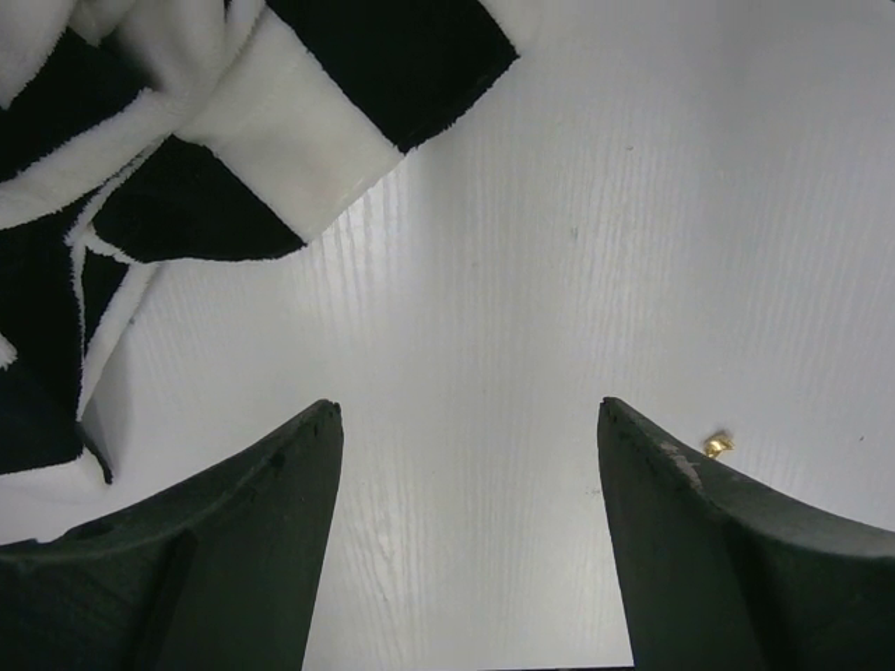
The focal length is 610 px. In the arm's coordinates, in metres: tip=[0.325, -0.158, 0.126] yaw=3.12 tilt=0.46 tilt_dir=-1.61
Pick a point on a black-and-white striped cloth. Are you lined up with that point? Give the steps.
Black-and-white striped cloth: pixel (118, 136)
Spot straight below the gripper: (466, 267)
Gap right in the picture: about -0.101 m
Gap up in the picture: about 0.061 m
Picture right, in the arm's axes = (cos(yaw), sin(yaw)) = (cos(3.12), sin(3.12)) = (-1.000, 0.022)
Picture up, in the arm's axes = (-sin(yaw), cos(yaw)) = (-0.022, -1.000)
Move = gap right * picture right + gap up * picture up = -0.101 * (-1.000, 0.022) + 0.061 * (-0.022, -1.000) = (0.100, -0.063) m
Goal = tip + move = (0.325, -0.158) + (0.100, -0.063) = (0.425, -0.221) m
Length of the move = sqrt(0.100^2 + (-0.063)^2) = 0.118 m
Lined up (within 0.02 m)? 0.118 >= 0.02, so no
